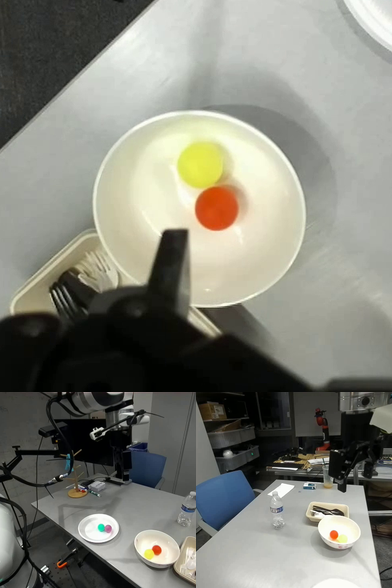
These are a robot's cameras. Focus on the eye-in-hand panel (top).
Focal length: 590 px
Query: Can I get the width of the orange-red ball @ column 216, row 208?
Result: 1.6 inches.
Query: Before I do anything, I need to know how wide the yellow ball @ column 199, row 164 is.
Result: 1.7 inches.
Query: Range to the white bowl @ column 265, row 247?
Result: 20.4 inches.
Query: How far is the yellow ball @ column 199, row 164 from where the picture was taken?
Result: 19.6 inches.
